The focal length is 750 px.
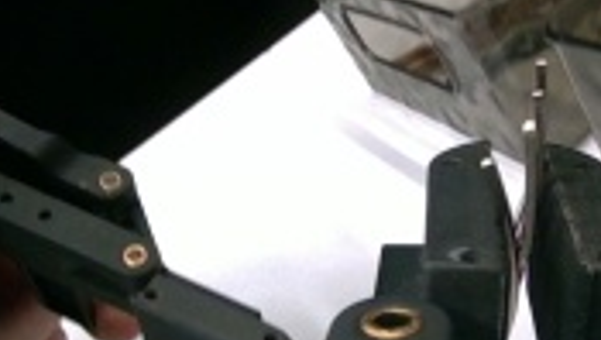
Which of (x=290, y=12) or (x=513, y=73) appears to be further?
(x=290, y=12)

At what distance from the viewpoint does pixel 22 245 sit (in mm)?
183

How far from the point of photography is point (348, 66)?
43.9 cm

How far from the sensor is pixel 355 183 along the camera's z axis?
34.5 centimetres

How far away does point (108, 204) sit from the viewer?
18.3 cm

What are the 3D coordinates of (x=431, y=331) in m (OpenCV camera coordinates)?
(0.011, 0.014, 0.064)

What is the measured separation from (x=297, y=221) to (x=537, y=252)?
263 mm

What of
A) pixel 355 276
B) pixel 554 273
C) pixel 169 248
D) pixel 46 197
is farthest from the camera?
pixel 169 248

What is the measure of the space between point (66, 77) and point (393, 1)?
2.797 ft

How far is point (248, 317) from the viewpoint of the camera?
16.2 cm

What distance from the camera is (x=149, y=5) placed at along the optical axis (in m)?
1.064

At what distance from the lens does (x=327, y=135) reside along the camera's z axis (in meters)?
0.393

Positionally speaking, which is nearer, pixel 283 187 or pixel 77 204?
pixel 77 204

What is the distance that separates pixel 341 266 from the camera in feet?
1.004

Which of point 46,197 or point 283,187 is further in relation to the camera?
point 283,187

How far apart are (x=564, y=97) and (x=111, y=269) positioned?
17.4 centimetres

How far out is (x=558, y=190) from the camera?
8.3cm

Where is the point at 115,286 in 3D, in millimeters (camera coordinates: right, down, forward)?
(-39, 25, 173)

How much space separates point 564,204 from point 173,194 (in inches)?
14.82

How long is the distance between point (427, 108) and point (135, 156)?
9.37 inches

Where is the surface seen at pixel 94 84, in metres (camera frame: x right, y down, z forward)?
(-0.272, -0.118, 1.077)

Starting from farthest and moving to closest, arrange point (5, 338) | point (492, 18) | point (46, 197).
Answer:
point (492, 18) > point (5, 338) > point (46, 197)

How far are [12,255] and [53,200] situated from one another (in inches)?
0.79
